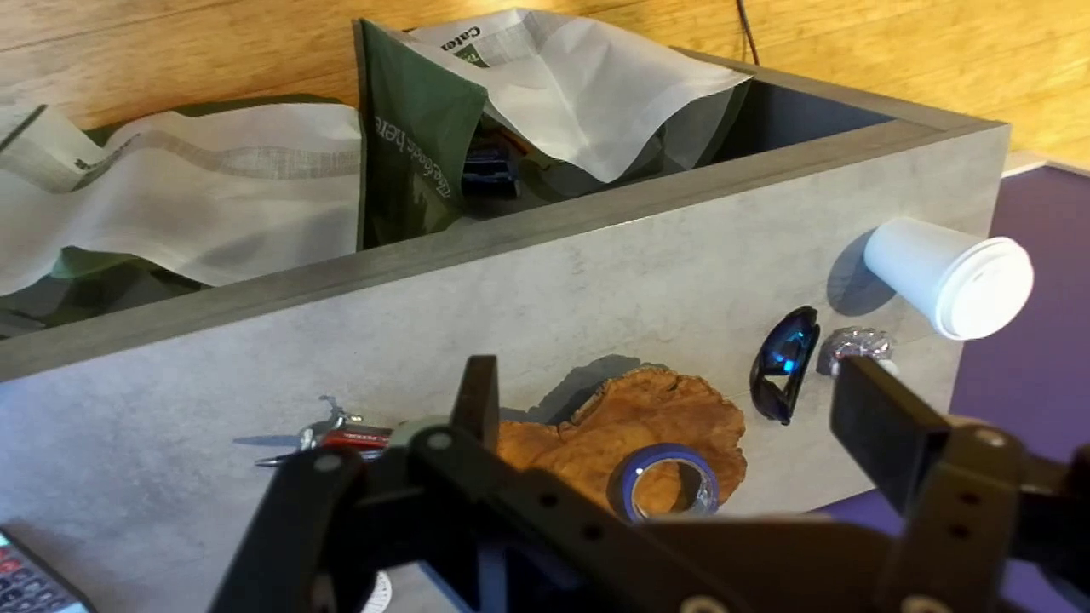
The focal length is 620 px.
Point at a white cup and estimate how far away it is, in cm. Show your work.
Position in the image: (959, 273)
Edges: (936, 329), (956, 231)
Span in pixels = sqrt((956 - 936)**2 + (329 - 231)**2) = 100 px
Physical span ~ 8.6 cm
Distance = focal length * physical span / span in pixels = 620 * 8.6 / 100 = 53.3 cm
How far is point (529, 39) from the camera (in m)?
1.080
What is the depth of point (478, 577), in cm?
10.1
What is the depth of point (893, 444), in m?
0.132
